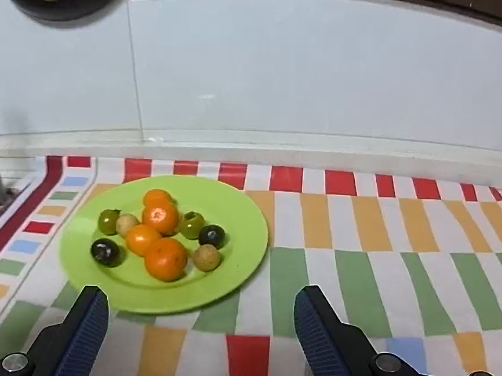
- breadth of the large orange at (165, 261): 3.8cm
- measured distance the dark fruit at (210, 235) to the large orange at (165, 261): 5.8cm
